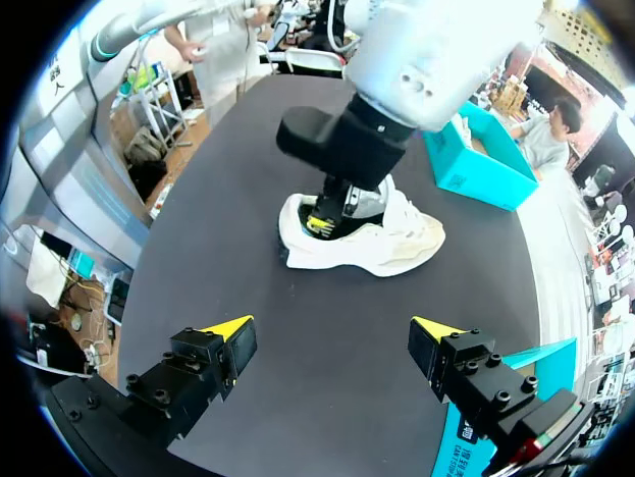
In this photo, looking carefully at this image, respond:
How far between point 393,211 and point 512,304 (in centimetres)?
38.7

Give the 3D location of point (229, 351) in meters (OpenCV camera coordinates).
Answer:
(-0.039, 0.048, 0.078)

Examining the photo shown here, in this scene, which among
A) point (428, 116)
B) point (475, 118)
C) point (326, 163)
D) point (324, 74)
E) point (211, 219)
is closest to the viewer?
point (428, 116)

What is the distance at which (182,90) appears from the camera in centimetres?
180.5

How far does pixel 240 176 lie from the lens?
446 mm

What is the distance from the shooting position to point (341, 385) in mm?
269

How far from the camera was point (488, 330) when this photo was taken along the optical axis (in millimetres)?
301

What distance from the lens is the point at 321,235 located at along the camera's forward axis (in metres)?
0.296

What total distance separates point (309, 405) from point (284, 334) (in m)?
0.121

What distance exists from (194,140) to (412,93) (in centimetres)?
218.5

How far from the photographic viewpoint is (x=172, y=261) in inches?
13.71

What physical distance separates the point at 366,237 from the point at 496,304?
352mm

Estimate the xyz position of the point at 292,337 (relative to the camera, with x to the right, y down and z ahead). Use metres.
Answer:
(-0.041, 0.152, 0.303)

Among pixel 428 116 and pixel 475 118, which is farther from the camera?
pixel 475 118

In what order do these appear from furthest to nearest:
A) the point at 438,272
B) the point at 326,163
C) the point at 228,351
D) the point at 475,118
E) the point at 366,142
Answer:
the point at 475,118, the point at 438,272, the point at 326,163, the point at 366,142, the point at 228,351

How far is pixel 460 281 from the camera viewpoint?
0.351 m

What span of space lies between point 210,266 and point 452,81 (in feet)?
1.341

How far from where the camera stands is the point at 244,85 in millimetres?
849

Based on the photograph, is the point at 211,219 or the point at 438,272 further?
the point at 211,219

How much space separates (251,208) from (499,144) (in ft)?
2.630

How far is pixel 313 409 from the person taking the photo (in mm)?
250

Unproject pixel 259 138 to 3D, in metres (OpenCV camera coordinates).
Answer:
(-0.158, -0.266, 0.513)
